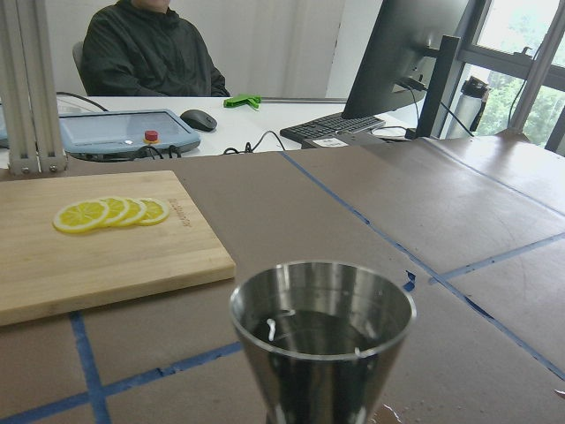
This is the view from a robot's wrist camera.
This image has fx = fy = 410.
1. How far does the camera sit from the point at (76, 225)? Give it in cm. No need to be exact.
Approx. 44 cm.
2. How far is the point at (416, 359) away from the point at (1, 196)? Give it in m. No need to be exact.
Approx. 0.49 m.
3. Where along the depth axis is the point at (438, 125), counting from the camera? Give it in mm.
Approx. 1176 mm.
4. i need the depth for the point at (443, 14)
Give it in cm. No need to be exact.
Approx. 102 cm.
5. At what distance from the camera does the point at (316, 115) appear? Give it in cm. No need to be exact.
Approx. 141 cm.
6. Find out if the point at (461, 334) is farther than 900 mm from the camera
Nope.
